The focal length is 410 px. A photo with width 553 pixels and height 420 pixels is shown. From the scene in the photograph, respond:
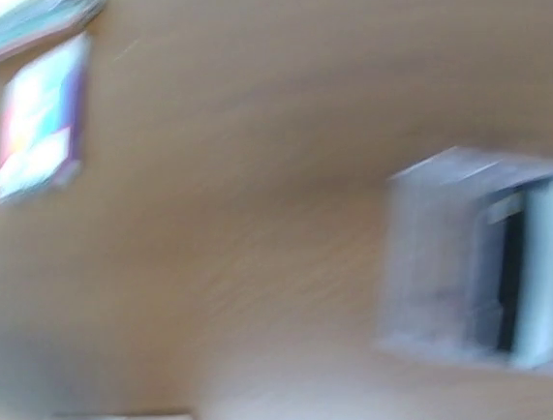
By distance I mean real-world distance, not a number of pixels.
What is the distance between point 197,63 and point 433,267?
0.741 ft

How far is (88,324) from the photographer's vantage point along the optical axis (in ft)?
0.918

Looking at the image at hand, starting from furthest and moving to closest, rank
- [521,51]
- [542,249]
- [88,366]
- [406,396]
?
[88,366], [521,51], [406,396], [542,249]

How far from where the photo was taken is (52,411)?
27.6 centimetres

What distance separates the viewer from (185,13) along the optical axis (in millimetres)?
313

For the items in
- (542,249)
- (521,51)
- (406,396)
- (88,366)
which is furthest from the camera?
(88,366)

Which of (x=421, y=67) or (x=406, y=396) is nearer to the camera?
(x=406, y=396)

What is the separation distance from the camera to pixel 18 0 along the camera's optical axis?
409mm

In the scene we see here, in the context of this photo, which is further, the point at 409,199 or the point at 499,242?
the point at 409,199

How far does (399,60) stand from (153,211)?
20.2 centimetres

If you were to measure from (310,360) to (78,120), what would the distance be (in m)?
0.270

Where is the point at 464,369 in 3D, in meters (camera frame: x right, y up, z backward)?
(0.115, -0.096, -0.217)

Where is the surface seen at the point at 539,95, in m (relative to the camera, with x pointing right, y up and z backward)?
(0.184, 0.088, -0.236)

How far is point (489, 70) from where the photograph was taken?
9.74 inches

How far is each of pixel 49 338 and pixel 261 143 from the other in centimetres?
23.2

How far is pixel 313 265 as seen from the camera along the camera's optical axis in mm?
250

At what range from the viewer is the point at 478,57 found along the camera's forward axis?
0.822ft

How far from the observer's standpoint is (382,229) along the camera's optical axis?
245 mm

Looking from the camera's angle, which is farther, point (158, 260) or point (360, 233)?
point (158, 260)

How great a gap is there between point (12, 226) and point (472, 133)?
385 millimetres

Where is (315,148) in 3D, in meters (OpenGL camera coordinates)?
(0.025, 0.040, -0.264)

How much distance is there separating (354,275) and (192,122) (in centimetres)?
15.7

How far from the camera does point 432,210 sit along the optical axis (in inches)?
9.42
